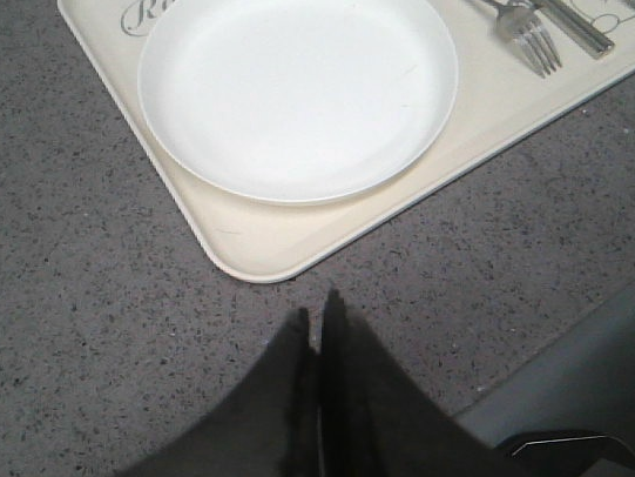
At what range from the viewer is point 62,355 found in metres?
0.284

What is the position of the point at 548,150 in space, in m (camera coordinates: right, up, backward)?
(0.131, 0.050, -0.325)

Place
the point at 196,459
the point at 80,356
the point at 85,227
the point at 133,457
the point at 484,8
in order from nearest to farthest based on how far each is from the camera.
1. the point at 196,459
2. the point at 133,457
3. the point at 80,356
4. the point at 85,227
5. the point at 484,8

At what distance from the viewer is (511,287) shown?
0.291 m

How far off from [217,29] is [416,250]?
0.631ft

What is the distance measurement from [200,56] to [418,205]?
16.5 cm

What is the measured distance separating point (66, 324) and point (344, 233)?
146 millimetres

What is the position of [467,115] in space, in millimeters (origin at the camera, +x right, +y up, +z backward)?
(88, 72, -335)

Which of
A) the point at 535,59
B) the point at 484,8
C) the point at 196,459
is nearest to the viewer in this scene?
the point at 196,459

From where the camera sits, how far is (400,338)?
28.1 centimetres

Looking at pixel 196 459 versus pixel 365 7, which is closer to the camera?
pixel 196 459

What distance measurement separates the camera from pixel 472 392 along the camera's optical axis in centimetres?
26.9

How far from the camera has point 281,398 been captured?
7.9 centimetres

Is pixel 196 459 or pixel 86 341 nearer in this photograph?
pixel 196 459

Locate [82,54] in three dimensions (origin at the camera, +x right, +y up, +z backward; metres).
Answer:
(-0.150, 0.117, -0.369)

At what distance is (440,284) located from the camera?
0.293 metres

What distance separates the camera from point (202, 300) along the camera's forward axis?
0.963 ft

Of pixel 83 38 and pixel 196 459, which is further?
pixel 83 38

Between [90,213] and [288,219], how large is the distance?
10.8cm

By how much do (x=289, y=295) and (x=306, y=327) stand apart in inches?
7.22

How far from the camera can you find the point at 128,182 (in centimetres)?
32.5

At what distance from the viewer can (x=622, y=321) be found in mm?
280

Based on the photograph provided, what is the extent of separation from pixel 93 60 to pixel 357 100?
160mm
